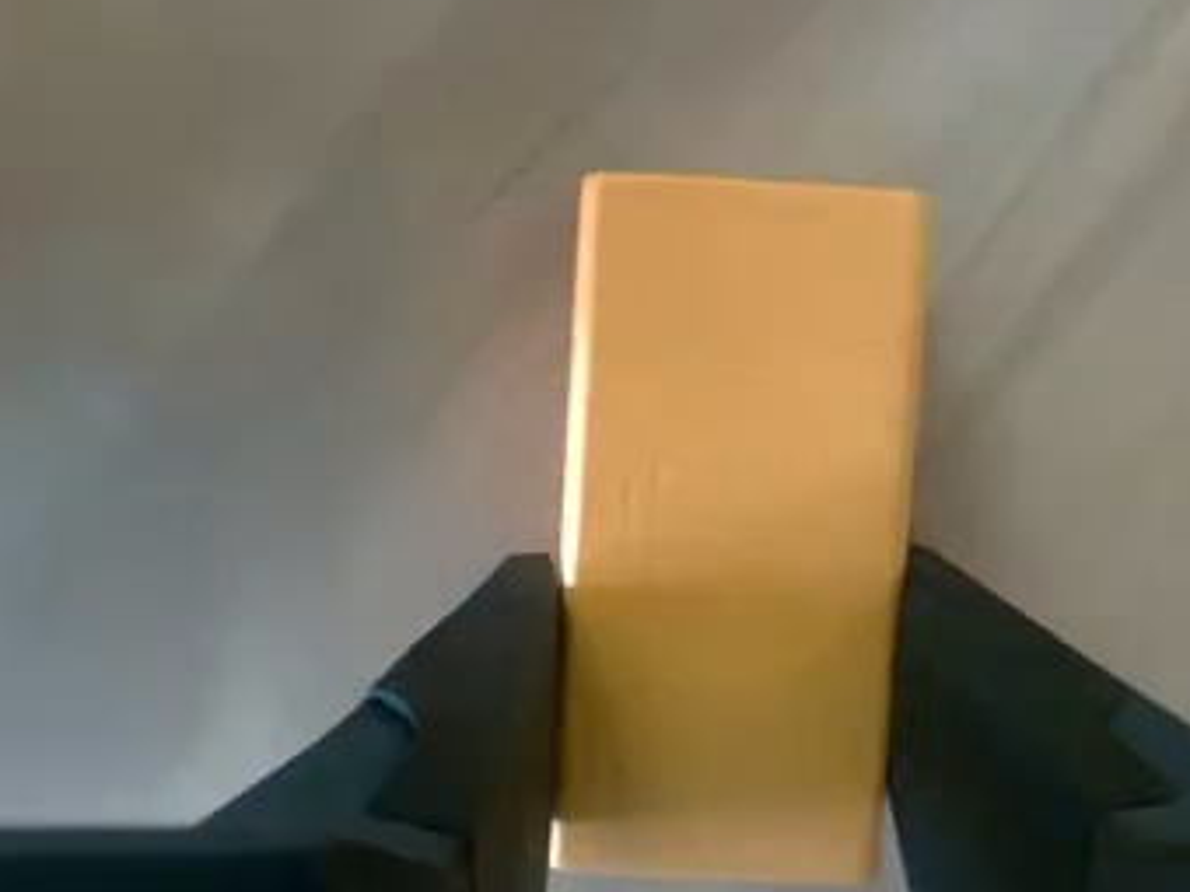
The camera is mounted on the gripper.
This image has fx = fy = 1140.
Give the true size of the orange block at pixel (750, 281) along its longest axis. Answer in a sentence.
Based on the photo, the length of the orange block at pixel (750, 281) is estimated at 5.6 cm.
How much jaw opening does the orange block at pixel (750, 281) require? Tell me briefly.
The orange block at pixel (750, 281) is roughly 2.8 cm across.
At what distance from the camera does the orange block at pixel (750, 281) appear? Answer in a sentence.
In this image, the depth of the orange block at pixel (750, 281) is roughly 9.2 cm.
